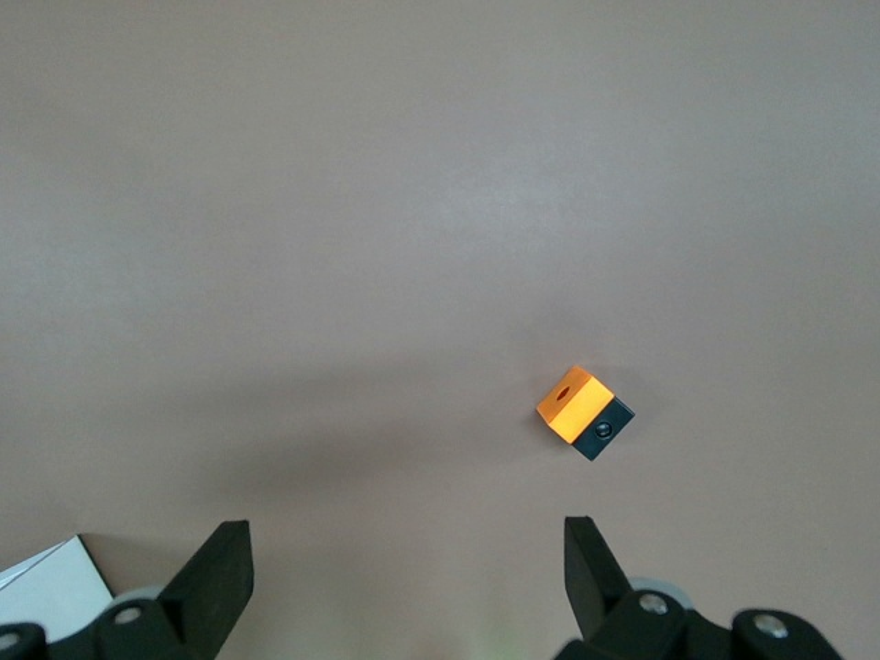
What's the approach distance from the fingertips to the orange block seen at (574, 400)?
15.8 inches
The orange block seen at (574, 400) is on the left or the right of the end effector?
right
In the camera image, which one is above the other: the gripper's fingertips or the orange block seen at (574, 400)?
the orange block seen at (574, 400)
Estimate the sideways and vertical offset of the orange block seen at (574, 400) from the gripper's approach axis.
right 6.1 inches and down 2.4 inches
